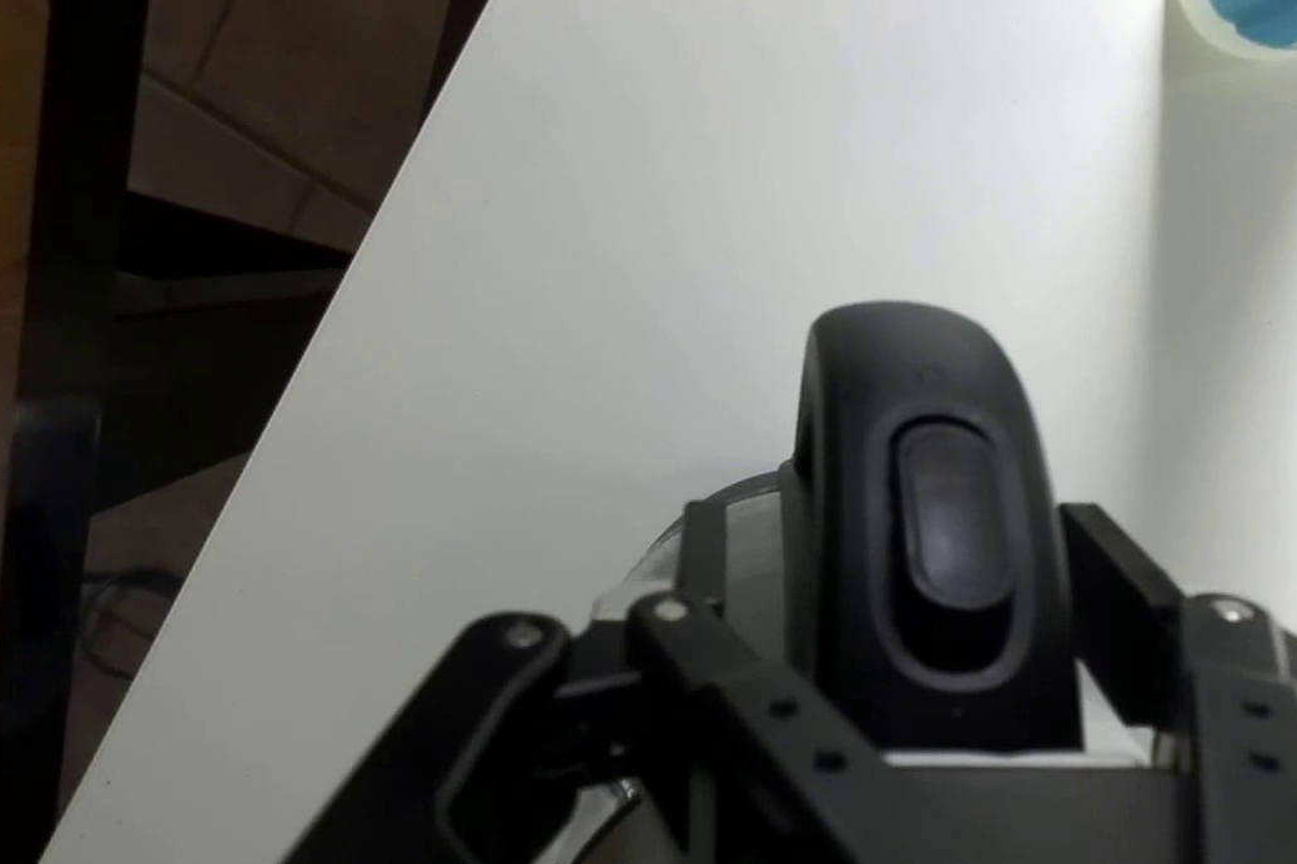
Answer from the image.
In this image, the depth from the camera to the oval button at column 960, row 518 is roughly 0.14 meters.
